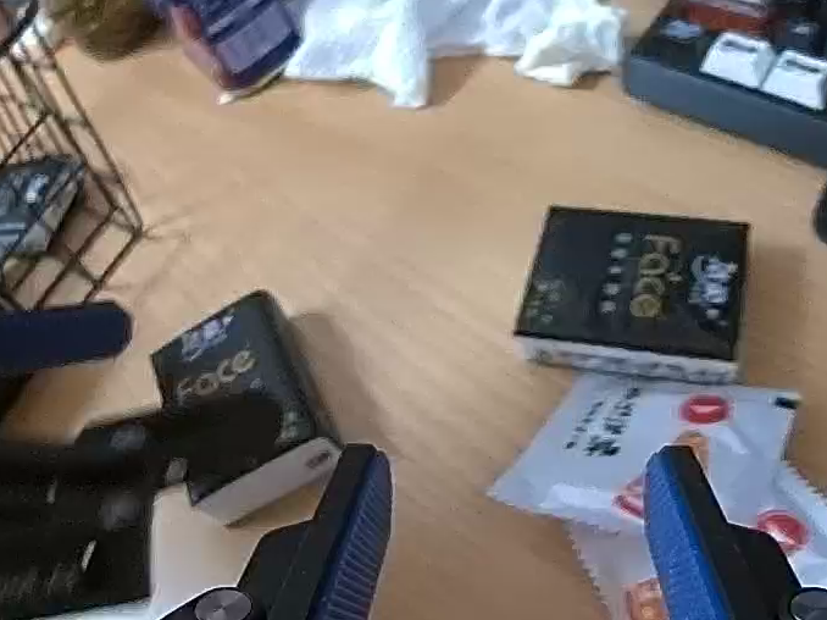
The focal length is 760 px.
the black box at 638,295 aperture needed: 6.1 centimeters
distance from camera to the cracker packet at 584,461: 18.2 centimeters
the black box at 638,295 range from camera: 20.8 centimeters
